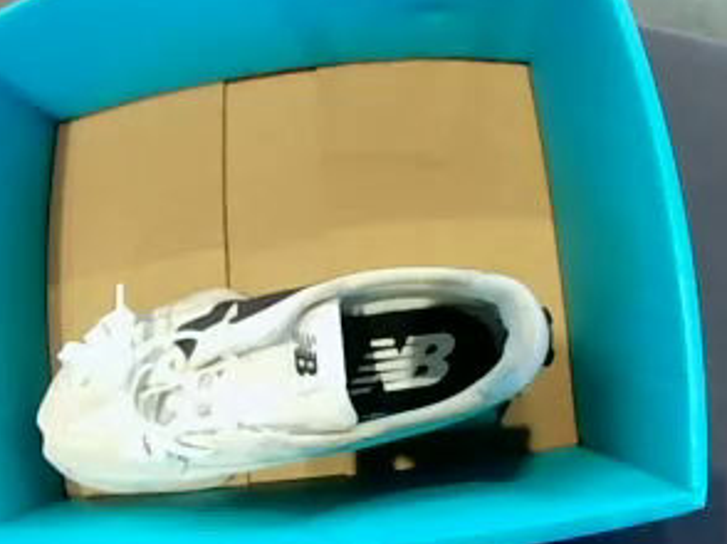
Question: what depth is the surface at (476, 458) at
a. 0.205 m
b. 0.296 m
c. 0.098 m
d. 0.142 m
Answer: b

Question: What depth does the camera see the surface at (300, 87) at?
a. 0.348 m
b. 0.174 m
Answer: a

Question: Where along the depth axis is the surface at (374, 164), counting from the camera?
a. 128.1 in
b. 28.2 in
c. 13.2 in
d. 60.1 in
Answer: c

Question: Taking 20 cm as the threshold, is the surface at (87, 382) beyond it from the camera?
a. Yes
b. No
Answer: a

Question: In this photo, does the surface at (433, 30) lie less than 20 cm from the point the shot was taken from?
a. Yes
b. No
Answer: b

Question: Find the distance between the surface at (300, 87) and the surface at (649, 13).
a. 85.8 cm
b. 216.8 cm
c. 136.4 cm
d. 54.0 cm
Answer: c

